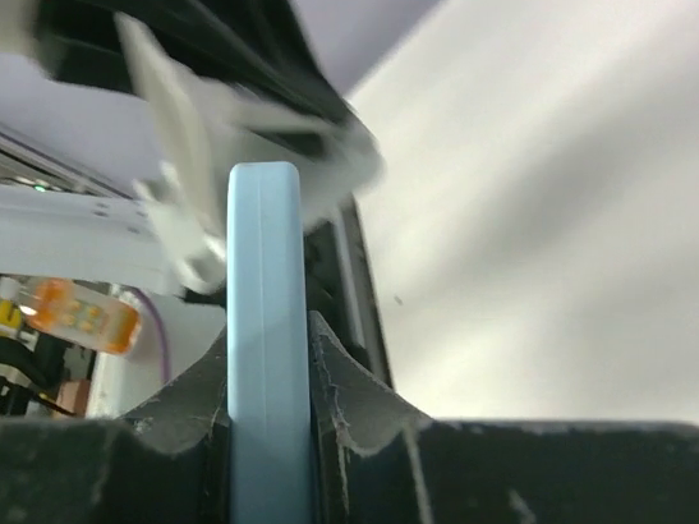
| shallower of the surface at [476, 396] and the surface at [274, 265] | the surface at [274, 265] |
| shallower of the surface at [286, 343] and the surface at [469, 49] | the surface at [286, 343] |
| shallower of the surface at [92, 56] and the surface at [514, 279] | the surface at [92, 56] |
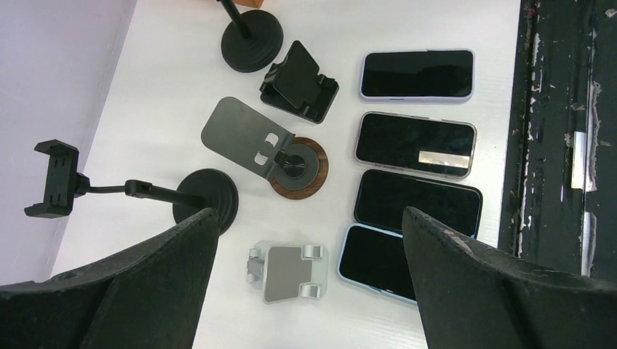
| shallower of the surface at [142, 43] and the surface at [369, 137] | the surface at [369, 137] |
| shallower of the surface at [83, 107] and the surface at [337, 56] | the surface at [337, 56] |
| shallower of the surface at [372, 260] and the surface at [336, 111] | the surface at [372, 260] |
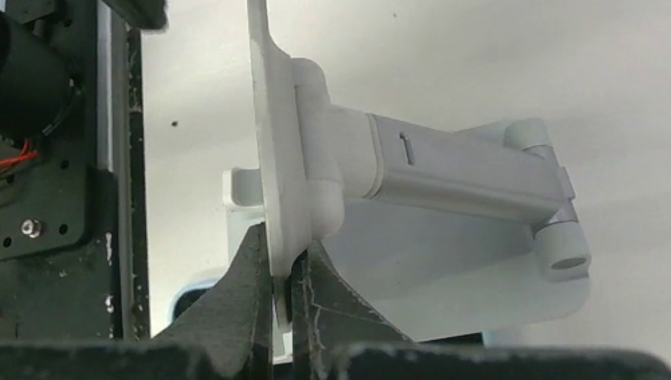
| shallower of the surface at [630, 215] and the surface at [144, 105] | the surface at [630, 215] |
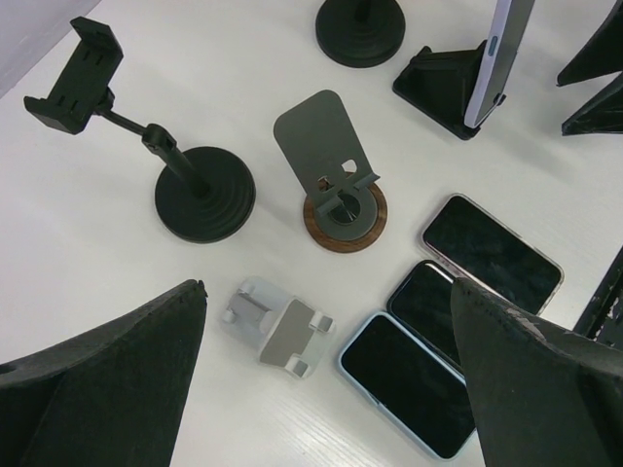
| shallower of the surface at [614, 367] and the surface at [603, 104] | the surface at [614, 367] |
